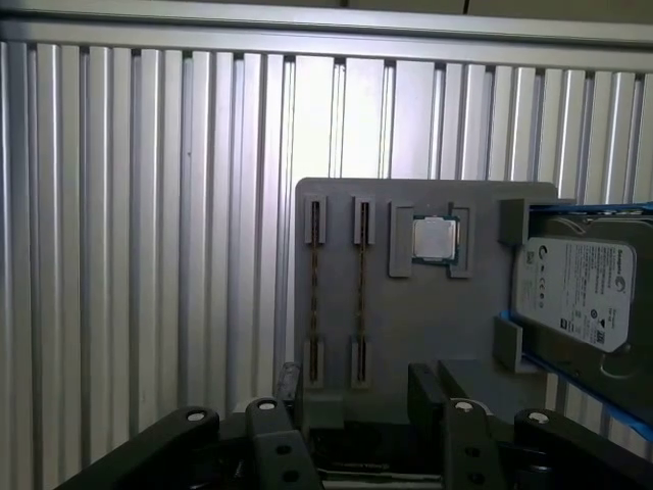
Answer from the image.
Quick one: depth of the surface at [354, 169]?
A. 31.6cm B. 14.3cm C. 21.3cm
A.
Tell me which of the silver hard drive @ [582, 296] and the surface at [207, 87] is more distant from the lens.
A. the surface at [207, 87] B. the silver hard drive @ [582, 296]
A.
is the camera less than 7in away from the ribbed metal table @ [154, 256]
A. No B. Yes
A.
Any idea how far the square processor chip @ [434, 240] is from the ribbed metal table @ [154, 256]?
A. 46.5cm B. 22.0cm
B.
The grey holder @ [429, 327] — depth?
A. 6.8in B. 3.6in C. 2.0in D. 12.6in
D.
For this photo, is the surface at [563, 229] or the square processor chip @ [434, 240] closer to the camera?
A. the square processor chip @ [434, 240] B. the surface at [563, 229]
B.
